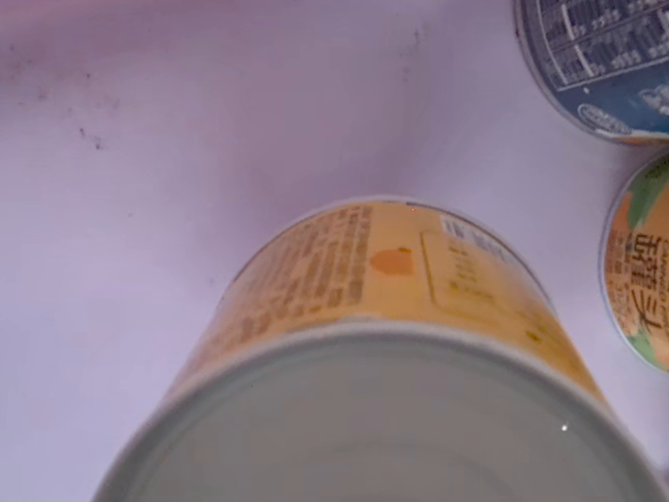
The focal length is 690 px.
- is point (230, 351) further away than 5 in from cam
Options: No | Yes
- No
- At what distance from the camera does point (668, 260) appear?
Options: 7.2 in | 4.3 in
- 7.2 in
- Give the depth of point (620, 190) relative to the camera.
Options: 21.2 in | 8.5 in | 33.5 in | 13.4 in
- 8.5 in
